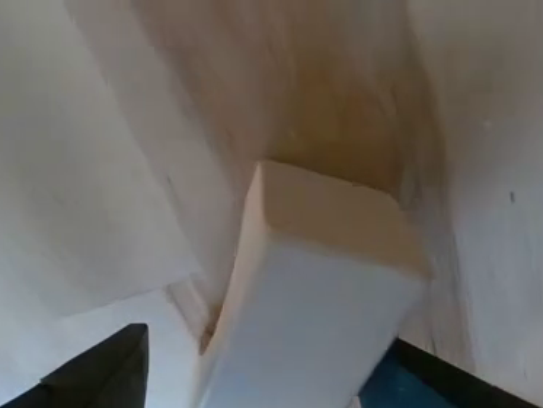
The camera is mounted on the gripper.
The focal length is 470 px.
Robot, how far up or down in your own frame do you need to shift to line up with the plain light wood block at pixel (331, 274)?
Answer: 2.8 cm up
